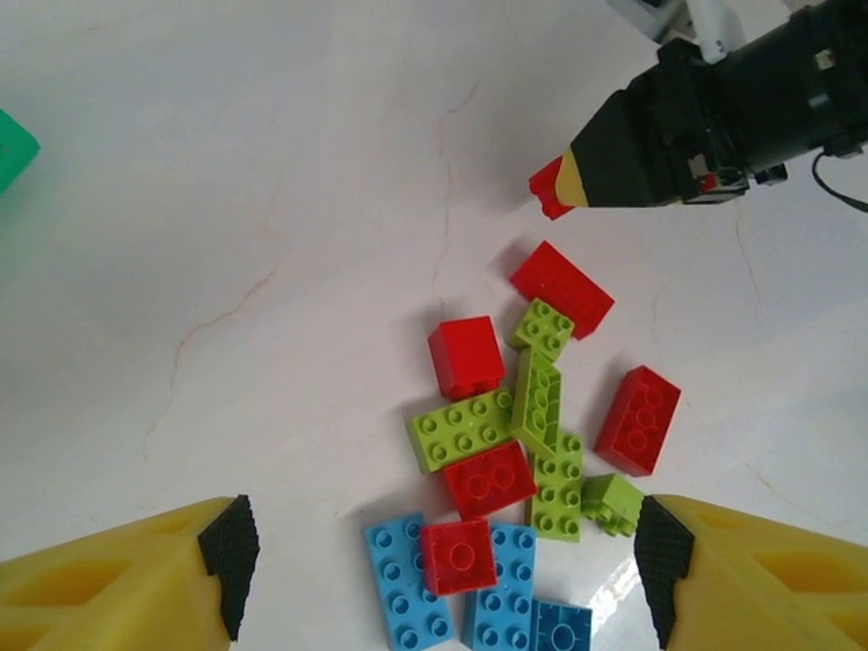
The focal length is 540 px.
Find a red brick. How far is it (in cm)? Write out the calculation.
Location: (548, 187)
Edges: (544, 167), (557, 219)
Span in the image = sqrt((557 - 544)**2 + (219 - 167)**2) = 54 px
Real span ~ 3.3 cm
Distance = focal length * real span / span in the image = 540 * 3.3 / 54 = 33.0 cm
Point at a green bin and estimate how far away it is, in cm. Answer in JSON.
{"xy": [11, 147], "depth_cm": 27.7}
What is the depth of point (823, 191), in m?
0.492
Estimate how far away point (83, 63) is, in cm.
34.2
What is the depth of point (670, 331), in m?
0.392
